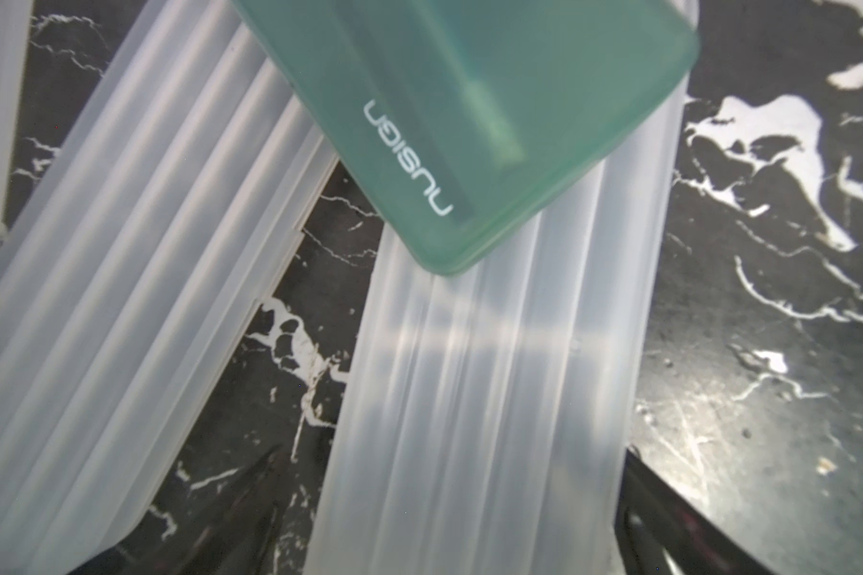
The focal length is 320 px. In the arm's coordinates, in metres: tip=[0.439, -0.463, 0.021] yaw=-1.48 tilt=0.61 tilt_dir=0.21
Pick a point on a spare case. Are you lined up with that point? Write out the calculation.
Spare case: pixel (123, 248)
Going straight down, the gripper lands at: (450, 460)
Gap right in the picture ≈ -0.102 m
Gap up in the picture ≈ 0.060 m
Picture right, in the arm's axes = (cos(yaw), sin(yaw)) = (cos(-1.48), sin(-1.48)) = (0.091, -0.996)
Picture up, in the arm's axes = (-sin(yaw), cos(yaw)) = (0.996, 0.091)
Move = gap right × picture right + gap up × picture up = -0.102 × (0.091, -0.996) + 0.060 × (0.996, 0.091) = (0.050, 0.107) m
Goal = tip + move = (0.439, -0.463) + (0.050, 0.107) = (0.489, -0.356) m
Distance to move = √(0.050² + 0.107²) = 0.118 m
Lined up (within 0.02 m)? 0.118 ≥ 0.02, so no
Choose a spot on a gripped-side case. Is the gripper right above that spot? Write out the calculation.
Gripped-side case: pixel (487, 397)
Going straight down, the gripper lands at: (450, 460)
Gap right in the picture ≈ 0.012 m
Gap up in the picture ≈ 0.017 m
Picture right, in the arm's axes = (cos(yaw), sin(yaw)) = (cos(-1.48), sin(-1.48)) = (0.091, -0.996)
Picture up, in the arm's axes = (-sin(yaw), cos(yaw)) = (0.996, 0.091)
Move = gap right × picture right + gap up × picture up = 0.012 × (0.091, -0.996) + 0.017 × (0.996, 0.091) = (0.018, -0.010) m
Goal = tip + move = (0.439, -0.463) + (0.018, -0.010) = (0.457, -0.473) m
Distance to move = √(0.018² + (-0.010)²) = 0.021 m
Lined up (within 0.02 m)? 0.021 ≥ 0.02, so no
